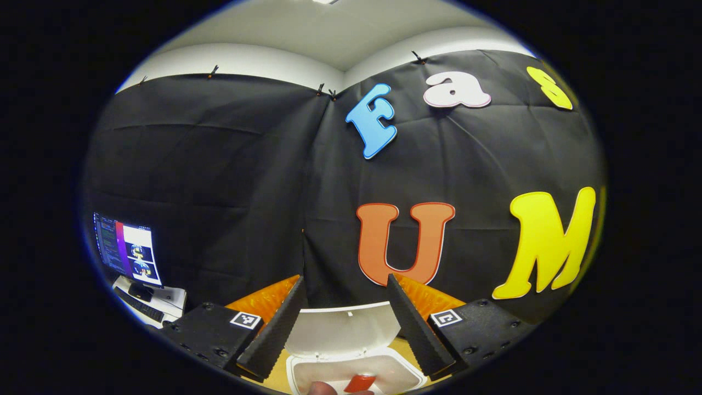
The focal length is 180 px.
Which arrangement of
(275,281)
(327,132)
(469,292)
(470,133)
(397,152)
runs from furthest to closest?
1. (327,132)
2. (275,281)
3. (397,152)
4. (470,133)
5. (469,292)

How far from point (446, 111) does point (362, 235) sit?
1.672 feet

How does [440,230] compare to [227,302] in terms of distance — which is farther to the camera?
[227,302]

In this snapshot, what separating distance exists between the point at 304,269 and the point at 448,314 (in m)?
0.713

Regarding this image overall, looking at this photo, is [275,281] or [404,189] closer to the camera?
[404,189]

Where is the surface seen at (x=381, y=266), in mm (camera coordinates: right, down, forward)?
(92, 211, 471)

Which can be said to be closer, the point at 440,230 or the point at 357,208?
the point at 440,230

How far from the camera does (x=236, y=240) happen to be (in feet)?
1.892

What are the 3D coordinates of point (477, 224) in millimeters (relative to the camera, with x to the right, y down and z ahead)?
(297, 57, 327)

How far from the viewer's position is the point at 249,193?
2.000 ft

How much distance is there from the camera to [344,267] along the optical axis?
54.7cm

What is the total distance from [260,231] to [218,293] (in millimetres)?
423

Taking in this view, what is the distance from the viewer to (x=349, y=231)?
567 mm

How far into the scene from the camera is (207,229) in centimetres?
51.6

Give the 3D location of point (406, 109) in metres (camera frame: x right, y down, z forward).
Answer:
(0.194, -0.362, 0.502)

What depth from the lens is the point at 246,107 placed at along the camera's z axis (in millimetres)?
569

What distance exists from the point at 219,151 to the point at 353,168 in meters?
0.541

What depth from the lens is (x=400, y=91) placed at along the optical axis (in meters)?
0.520

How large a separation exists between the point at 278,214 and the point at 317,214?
15.8 centimetres

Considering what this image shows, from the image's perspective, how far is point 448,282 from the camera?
343 mm

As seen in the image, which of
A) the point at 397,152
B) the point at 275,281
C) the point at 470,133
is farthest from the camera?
the point at 275,281

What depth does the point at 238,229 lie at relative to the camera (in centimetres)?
58.5

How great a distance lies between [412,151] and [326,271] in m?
0.553
